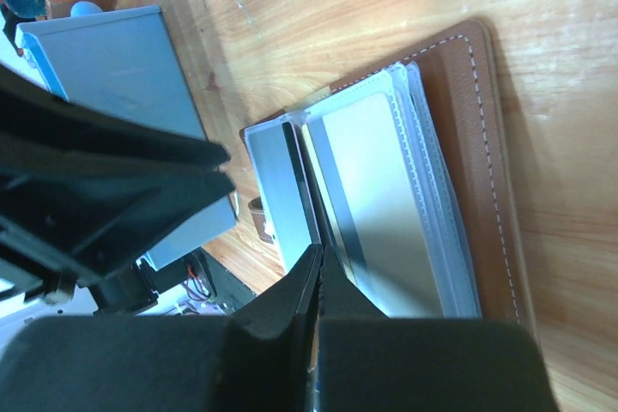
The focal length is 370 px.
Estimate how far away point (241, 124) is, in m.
0.215
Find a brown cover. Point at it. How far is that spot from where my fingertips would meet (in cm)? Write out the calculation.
Where the fingertips would meet: at (320, 252), depth ≈ 14.9 cm
Brown cover: at (453, 56), depth ≈ 9.2 cm
Ahead = object depth - fingertip depth = 9.2 - 14.9 = -5.7 cm
Right of the fingertips ≈ 3.6 cm
Down from the fingertips ≈ -5.7 cm
Straight-line distance = √(ahead² + right² + down²) = √((-5.7)² + 3.6² + (-5.7)²) = 8.8 cm
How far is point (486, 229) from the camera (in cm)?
10.2
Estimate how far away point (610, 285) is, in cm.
8.7
